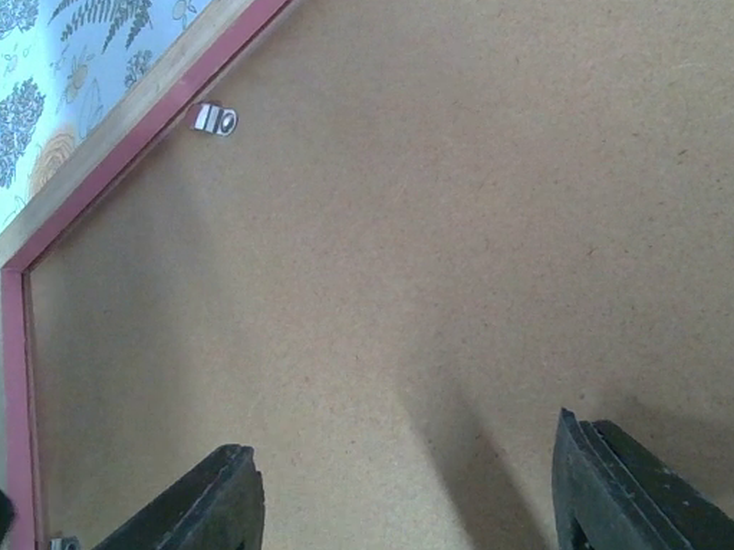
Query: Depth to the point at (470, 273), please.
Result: 122 millimetres
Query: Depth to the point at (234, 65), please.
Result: 180 millimetres
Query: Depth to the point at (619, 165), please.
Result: 110 millimetres
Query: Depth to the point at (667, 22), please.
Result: 111 millimetres
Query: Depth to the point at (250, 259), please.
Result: 162 millimetres
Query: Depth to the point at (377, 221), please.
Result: 139 millimetres
